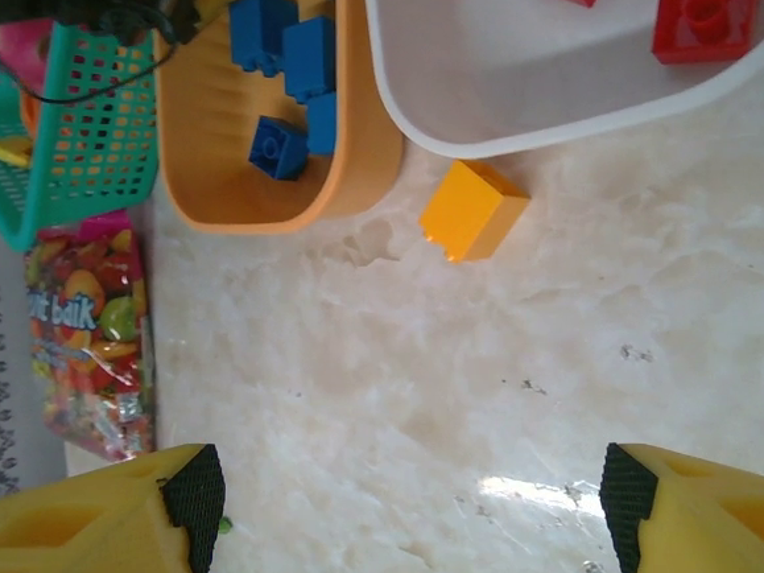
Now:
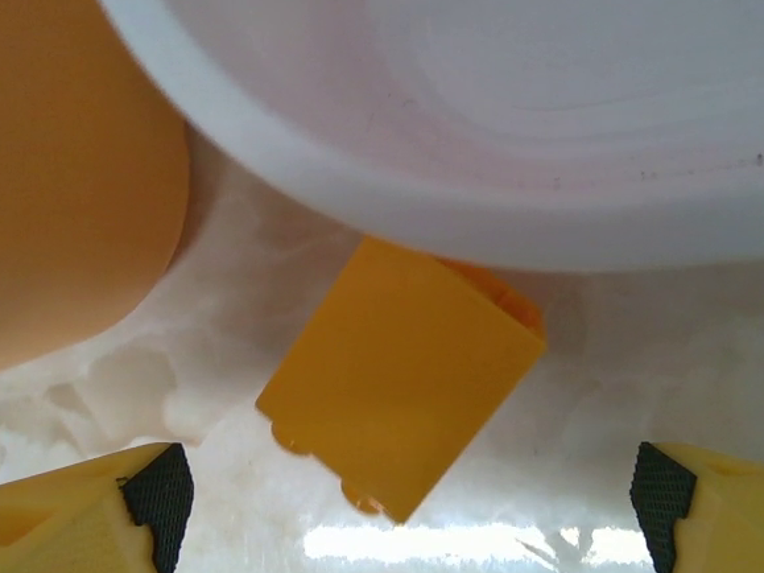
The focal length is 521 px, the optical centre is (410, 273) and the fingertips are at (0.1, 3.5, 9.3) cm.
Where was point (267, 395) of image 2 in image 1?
[423, 218]
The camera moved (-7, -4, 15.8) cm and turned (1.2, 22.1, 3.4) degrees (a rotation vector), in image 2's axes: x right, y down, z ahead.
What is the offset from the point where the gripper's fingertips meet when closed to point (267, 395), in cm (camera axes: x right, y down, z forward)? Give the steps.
In image 1: (423, 218)
Lens distortion: small
Without the rotation = (423, 218) rotated by (-1.2, -22.1, -3.4) degrees = (210, 231)
Parallax in y = 231 - 395 = -164 px
Pixels from centre = 231 - 273 = -42 px
Depth = (focal length * move down - pixels from centre * move ahead) / parallax = (521 * (-4) - (-42) * 15.8) / (-164) = (-2084 - (-663.6)) / (-164) = -1420.4 / (-164) = 8.7 cm
Right of the camera = (x - centre x) * depth / focal length = (267 - 410) * 8.7 / 521 = -2.4 cm
Down from the camera = (y - centre y) * depth / focal length = (395 - 273) * 8.7 / 521 = 2.0 cm
From the fingertips = (right, down, depth) - fingertips = (-2.4, 2.0, 8.7) - (0.1, 3.5, 9.3) = (-2.5, -1.5, -0.6) cm
If I closed now, would that point be between the fingertips? maybe
